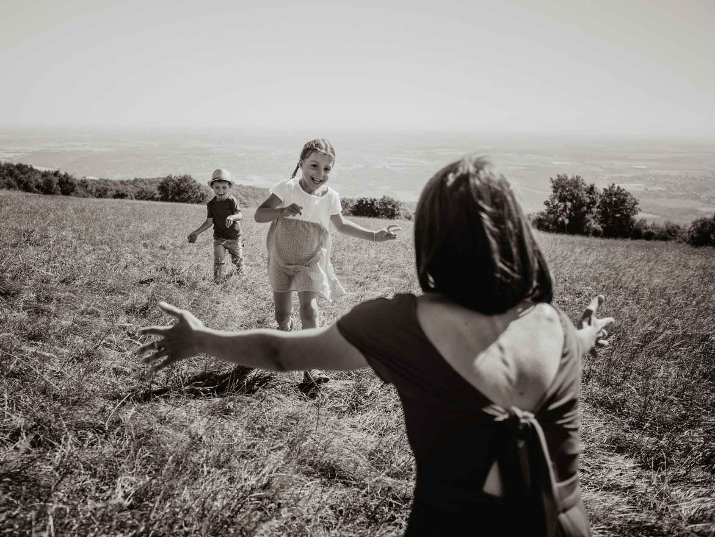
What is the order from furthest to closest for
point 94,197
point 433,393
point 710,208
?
point 710,208
point 94,197
point 433,393

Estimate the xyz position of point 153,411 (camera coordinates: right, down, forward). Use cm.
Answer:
(-130, 91, 270)

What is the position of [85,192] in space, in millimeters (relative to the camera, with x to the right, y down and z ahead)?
(-34330, -9602, 52916)

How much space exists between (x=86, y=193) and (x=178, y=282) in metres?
56.3

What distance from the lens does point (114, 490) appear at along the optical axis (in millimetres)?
1993

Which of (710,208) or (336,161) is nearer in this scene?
(336,161)

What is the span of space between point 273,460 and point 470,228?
193 cm

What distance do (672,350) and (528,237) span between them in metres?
4.85

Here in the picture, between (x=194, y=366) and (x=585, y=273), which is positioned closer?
(x=194, y=366)

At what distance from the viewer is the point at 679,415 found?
346cm

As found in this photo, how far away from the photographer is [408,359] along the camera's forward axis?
1.12 meters

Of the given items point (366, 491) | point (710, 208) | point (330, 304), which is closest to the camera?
point (366, 491)

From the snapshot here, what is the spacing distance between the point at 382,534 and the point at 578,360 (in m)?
1.49

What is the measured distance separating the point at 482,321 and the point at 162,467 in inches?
74.5

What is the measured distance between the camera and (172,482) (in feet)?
6.54

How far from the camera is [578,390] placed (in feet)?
3.74

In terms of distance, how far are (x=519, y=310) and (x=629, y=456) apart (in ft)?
8.65

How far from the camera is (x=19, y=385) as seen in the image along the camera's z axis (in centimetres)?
257

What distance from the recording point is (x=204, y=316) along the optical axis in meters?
4.75

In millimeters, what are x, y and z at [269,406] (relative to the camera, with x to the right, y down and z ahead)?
(-636, 996, 3069)

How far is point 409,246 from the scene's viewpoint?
43.7 ft

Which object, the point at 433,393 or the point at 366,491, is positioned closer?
the point at 433,393

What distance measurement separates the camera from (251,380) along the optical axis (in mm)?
3398
